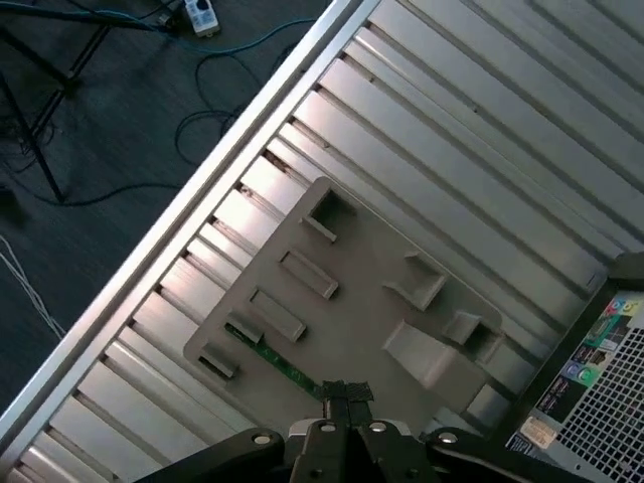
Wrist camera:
The real-world distance between the grey holder plate seen at (352, 303) and the spot at pixel (511, 421) is approximately 6.9 inches.
In the depth comparison of the spot at pixel (197, 240) and the spot at pixel (142, 136), the closer one is the spot at pixel (197, 240).
Seen from the camera, the spot at pixel (490, 203) lies at a depth of 14.8 inches.
From the lens, the grey holder plate seen at (352, 303) is about 14.2 inches away.
